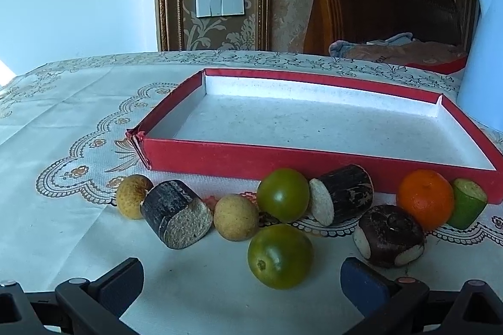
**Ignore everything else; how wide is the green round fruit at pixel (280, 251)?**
About 1.3 in.

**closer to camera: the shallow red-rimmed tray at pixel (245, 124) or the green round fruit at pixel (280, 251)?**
The green round fruit.

